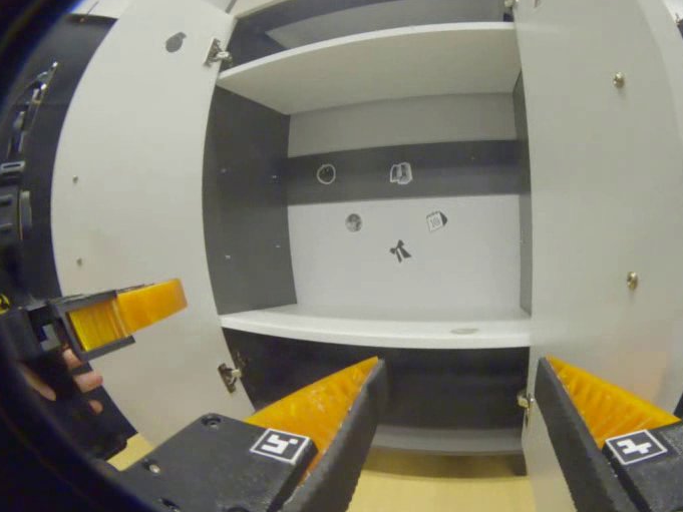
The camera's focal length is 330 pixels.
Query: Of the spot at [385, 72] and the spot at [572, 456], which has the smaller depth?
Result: the spot at [572, 456]
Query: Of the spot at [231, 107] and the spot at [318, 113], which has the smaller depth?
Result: the spot at [231, 107]
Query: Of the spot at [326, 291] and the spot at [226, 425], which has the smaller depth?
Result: the spot at [226, 425]
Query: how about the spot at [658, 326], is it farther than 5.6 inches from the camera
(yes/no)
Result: no
